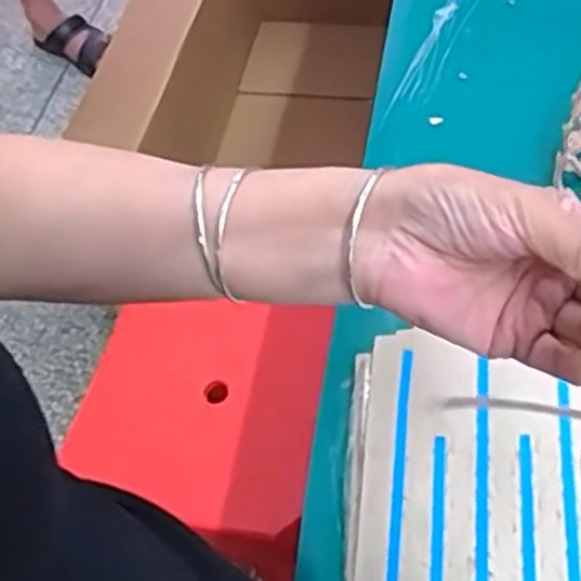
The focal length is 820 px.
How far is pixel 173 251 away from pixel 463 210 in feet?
0.396

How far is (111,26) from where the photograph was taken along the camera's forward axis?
1969 mm

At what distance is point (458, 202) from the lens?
0.289 metres

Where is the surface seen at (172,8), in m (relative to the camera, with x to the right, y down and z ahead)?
(-0.267, -0.653, 1.884)

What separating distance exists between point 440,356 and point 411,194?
229 millimetres

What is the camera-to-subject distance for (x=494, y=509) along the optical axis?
0.438m

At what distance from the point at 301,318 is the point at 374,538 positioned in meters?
0.439

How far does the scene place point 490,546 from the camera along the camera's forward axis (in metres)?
0.429

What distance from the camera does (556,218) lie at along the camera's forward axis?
0.904 ft

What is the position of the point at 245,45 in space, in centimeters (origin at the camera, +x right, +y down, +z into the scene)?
(-10.3, -57.1, 188.8)

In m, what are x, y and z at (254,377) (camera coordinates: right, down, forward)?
(-0.033, 0.087, 0.881)

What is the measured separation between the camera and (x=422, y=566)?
0.438 metres

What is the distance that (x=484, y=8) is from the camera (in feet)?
2.338

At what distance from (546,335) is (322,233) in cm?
9.5

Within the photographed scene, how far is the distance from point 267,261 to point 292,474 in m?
0.545

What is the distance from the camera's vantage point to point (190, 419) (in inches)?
34.33

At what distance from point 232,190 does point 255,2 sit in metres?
1.614

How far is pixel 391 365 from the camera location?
1.666 ft
